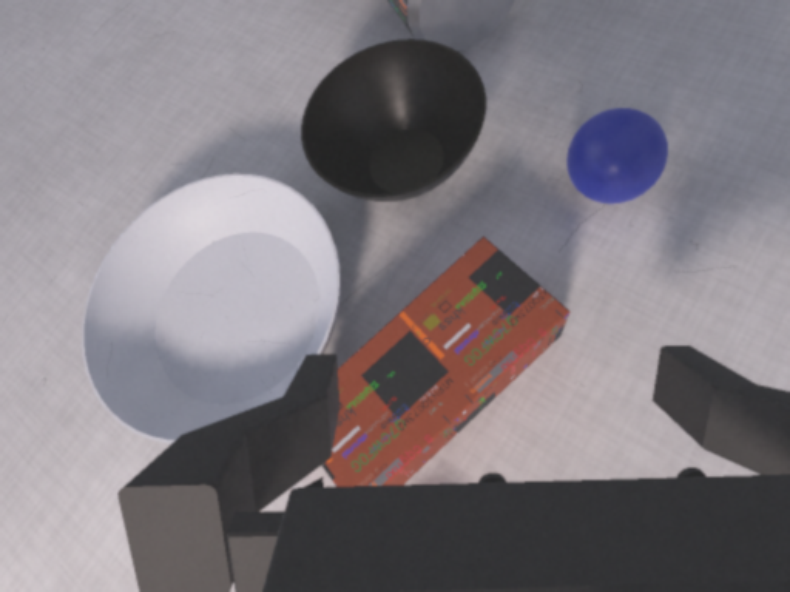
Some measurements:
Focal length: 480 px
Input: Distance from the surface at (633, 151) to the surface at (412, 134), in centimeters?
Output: 11.1 cm
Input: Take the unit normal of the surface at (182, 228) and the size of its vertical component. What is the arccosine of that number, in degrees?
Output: 50 deg
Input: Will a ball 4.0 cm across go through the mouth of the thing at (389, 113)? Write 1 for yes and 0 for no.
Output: 1
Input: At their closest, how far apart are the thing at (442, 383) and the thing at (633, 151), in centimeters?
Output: 5.0 cm
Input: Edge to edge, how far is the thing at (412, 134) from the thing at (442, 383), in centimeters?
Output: 3.1 cm
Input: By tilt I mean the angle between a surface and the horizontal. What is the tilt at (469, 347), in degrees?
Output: 0 deg
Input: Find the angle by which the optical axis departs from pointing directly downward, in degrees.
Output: 23 deg
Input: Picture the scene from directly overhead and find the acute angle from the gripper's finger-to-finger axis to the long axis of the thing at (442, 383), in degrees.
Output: 39 deg
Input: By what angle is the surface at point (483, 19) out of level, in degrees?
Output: 90 deg
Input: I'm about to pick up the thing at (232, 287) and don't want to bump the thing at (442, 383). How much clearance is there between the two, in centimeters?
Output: 0.9 cm
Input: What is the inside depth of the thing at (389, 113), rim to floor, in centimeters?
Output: 3.6 cm
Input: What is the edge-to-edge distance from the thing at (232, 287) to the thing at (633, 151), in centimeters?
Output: 10.7 cm
